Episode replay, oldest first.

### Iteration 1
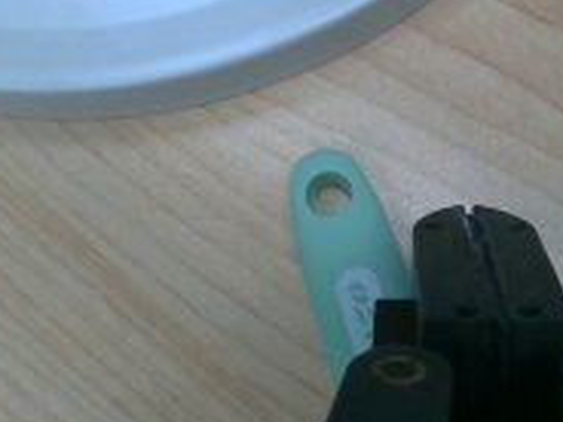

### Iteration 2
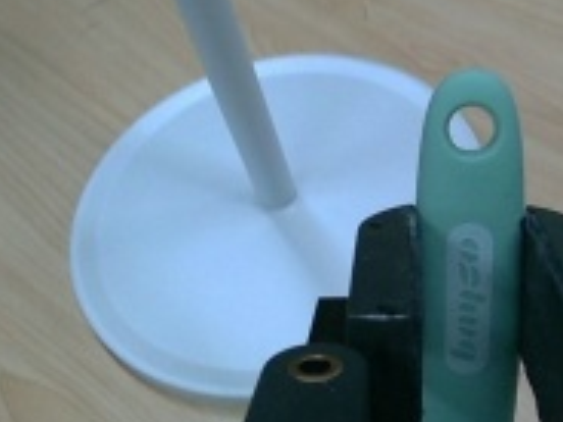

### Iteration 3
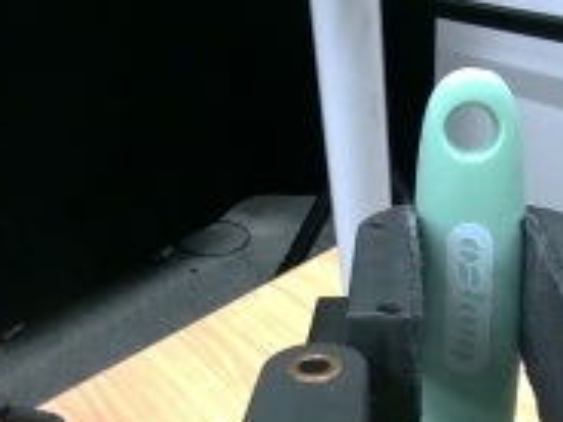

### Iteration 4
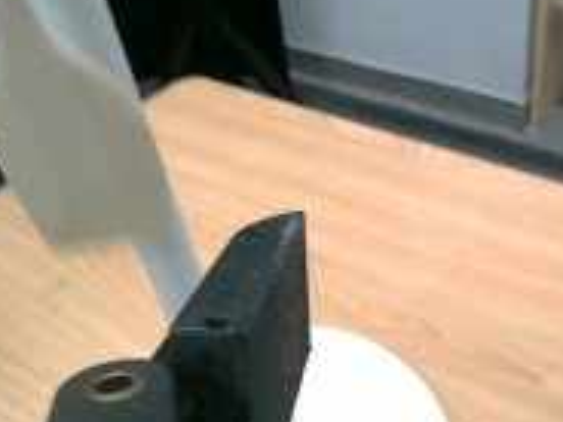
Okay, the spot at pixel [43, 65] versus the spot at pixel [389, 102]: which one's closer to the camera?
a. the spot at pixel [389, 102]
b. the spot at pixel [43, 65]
b. the spot at pixel [43, 65]
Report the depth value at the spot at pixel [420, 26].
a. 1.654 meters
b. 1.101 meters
a. 1.654 meters
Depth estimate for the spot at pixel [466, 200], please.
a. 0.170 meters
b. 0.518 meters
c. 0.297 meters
b. 0.518 meters
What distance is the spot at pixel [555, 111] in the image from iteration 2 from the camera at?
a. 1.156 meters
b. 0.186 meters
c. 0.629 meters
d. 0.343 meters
d. 0.343 meters
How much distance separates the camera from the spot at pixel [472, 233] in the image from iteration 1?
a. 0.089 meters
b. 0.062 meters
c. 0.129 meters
a. 0.089 meters
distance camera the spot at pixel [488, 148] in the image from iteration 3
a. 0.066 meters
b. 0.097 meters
b. 0.097 meters
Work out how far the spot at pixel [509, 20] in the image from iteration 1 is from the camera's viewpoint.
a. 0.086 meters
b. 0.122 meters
b. 0.122 meters
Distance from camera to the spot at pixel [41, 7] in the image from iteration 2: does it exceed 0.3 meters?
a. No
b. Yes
b. Yes
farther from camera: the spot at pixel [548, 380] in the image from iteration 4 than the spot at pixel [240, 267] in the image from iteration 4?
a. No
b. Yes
b. Yes
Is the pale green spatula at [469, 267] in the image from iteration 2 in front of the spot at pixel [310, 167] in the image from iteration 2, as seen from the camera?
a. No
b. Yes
b. Yes
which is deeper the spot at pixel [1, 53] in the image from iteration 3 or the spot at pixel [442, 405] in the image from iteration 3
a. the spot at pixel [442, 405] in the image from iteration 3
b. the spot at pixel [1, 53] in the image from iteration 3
b. the spot at pixel [1, 53] in the image from iteration 3
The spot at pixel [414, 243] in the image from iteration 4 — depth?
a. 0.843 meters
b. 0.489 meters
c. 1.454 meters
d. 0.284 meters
b. 0.489 meters
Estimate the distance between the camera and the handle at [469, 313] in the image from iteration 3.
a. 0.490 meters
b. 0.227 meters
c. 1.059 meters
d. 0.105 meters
d. 0.105 meters
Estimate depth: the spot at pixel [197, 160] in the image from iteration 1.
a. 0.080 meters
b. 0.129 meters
b. 0.129 meters
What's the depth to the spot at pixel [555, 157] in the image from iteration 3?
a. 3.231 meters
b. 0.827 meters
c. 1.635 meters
c. 1.635 meters
